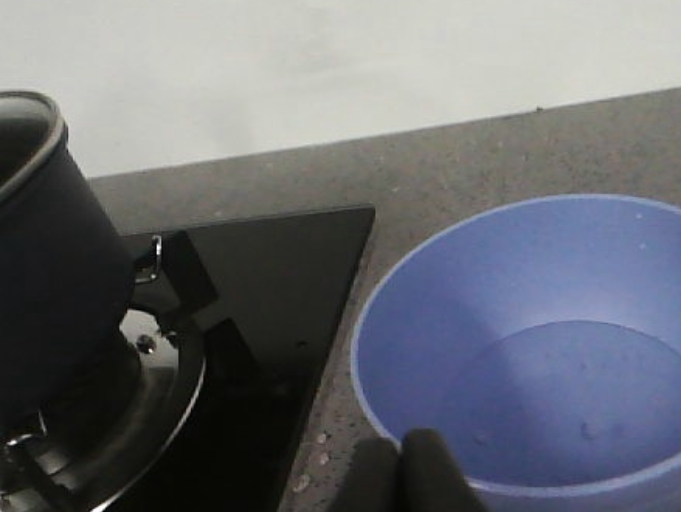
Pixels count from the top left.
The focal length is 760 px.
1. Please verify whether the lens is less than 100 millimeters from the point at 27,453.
no
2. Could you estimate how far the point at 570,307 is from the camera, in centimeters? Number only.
33.1
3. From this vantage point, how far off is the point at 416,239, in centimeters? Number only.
45.4
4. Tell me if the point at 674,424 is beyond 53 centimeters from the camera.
no
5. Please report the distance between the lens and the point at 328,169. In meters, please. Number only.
0.554
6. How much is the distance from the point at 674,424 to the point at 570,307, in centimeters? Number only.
7.2
